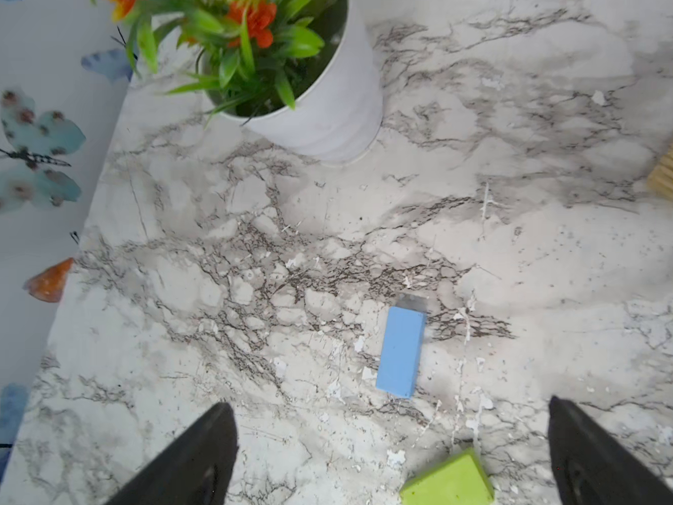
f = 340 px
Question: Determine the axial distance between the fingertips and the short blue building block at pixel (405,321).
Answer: 5.8 inches

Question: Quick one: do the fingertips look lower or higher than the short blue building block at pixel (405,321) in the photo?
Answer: lower

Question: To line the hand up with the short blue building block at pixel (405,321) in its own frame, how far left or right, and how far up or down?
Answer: right 0.6 inches, down 3.6 inches

